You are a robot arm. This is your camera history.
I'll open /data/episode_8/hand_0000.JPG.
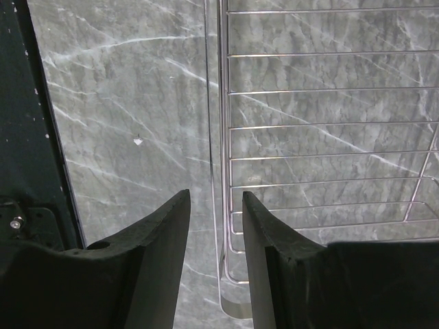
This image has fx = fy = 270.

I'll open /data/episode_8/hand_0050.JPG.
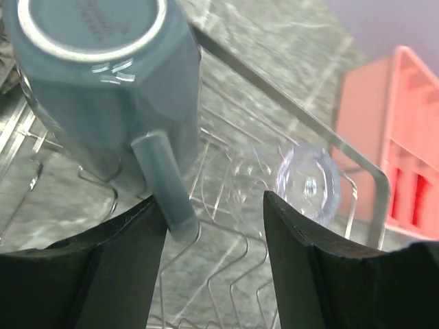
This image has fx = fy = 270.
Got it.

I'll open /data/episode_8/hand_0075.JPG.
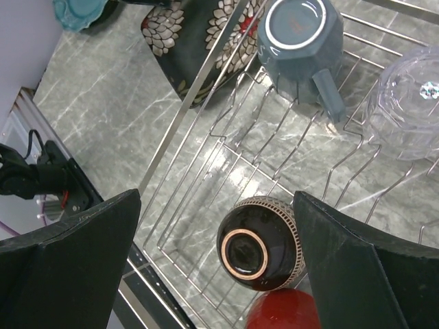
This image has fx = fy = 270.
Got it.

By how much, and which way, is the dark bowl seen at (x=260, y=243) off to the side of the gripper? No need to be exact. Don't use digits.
Four centimetres to the right

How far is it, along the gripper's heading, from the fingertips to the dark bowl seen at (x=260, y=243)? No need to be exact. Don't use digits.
Three centimetres

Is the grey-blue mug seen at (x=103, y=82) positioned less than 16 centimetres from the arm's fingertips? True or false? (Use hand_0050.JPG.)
True

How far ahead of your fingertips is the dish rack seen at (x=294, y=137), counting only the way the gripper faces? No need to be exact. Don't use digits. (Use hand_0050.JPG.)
Seventeen centimetres

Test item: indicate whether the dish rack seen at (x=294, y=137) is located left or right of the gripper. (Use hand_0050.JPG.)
Right

